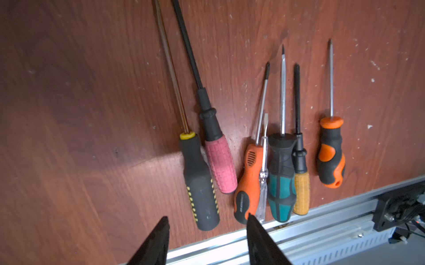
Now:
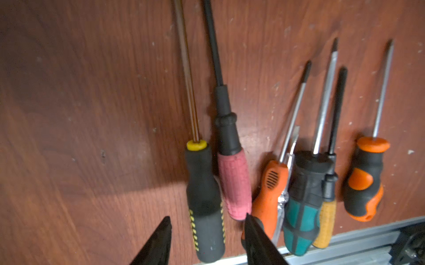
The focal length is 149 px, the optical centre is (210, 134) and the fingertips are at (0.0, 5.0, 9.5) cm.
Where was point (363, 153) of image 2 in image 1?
[325, 130]
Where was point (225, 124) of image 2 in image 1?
[207, 116]
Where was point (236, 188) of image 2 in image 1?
[221, 166]
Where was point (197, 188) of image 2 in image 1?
[191, 169]
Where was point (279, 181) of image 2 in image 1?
[257, 158]
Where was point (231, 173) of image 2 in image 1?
[216, 154]
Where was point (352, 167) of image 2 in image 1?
[320, 143]
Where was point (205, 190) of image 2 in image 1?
[198, 169]
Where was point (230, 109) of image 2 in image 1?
[210, 105]
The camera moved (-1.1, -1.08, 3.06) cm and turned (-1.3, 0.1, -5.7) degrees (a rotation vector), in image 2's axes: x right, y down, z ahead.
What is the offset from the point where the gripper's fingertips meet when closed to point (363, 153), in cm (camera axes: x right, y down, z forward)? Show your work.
In image 1: (325, 130)
Lens distortion: small
With the camera's turn undone = (325, 130) rotated by (1.3, -0.1, 5.7) degrees = (325, 138)
Shift in x = 325 - 363 = -38 px
Pixels from centre = 325 - 210 = 115 px
Depth = (focal length * move right - pixels from centre * move ahead) / shift = (149 * (-1.1) - 115 * 3.06) / (-38) = (-163.9 - 351.9) / (-38) = -515.8 / (-38) = 13.6 cm
Right of the camera ~ 14.1 cm
Down from the camera ~ 1.6 cm
From the fingertips = (right, down, depth) - fingertips = (14.1, 1.6, 13.6) - (0.0, 5.0, 9.5) = (14.1, -3.4, 4.1) cm
Would closing now pinch that exact spot? no
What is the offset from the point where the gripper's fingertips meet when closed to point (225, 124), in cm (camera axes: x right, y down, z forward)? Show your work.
In image 1: (207, 116)
Lens distortion: small
With the camera's turn undone = (207, 116) rotated by (1.3, -0.1, 5.7) degrees = (209, 112)
Shift in x = 209 - 225 = -16 px
Pixels from centre = 209 - 210 = -1 px
Depth = (focal length * move right - pixels from centre * move ahead) / shift = (149 * (-1.1) - (-1) * 3.06) / (-16) = (-163.9 - (-3.06)) / (-16) = -160.84 / (-16) = 10.1 cm
Right of the camera = (x - centre x) * depth / focal length = (225 - 210) * 10.1 / 149 = 1.0 cm
Down from the camera = (y - centre y) * depth / focal length = (124 - 134) * 10.1 / 149 = -0.7 cm
From the fingertips = (right, down, depth) - fingertips = (1.0, -0.7, 10.1) - (0.0, 5.0, 9.5) = (1.0, -5.7, 0.6) cm
Would closing now pinch that exact spot? no
